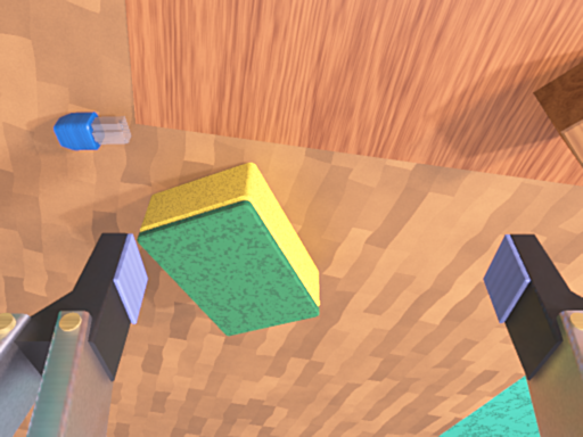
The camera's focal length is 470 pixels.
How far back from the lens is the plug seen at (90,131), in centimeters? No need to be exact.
Approx. 22 cm
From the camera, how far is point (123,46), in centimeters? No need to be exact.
Approx. 21 cm
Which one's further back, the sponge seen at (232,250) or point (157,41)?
The sponge seen at (232,250)
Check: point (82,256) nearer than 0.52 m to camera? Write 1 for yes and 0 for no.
1
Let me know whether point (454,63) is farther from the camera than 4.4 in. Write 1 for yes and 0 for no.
1
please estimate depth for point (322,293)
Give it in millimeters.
Approx. 334 mm
